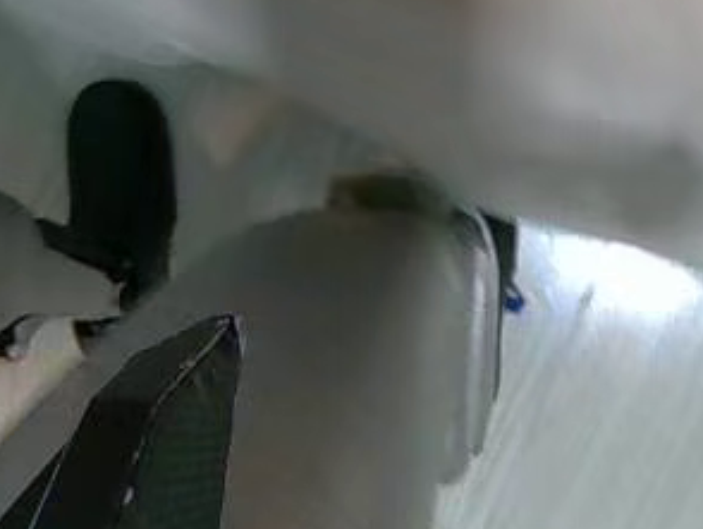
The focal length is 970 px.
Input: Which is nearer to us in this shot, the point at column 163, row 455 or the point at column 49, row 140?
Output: That's the point at column 163, row 455.
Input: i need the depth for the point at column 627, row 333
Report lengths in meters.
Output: Close to 0.661 m.
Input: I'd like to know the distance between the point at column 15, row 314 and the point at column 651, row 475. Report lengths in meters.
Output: 0.443 m or so.
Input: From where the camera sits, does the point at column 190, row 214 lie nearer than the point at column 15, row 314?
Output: nope
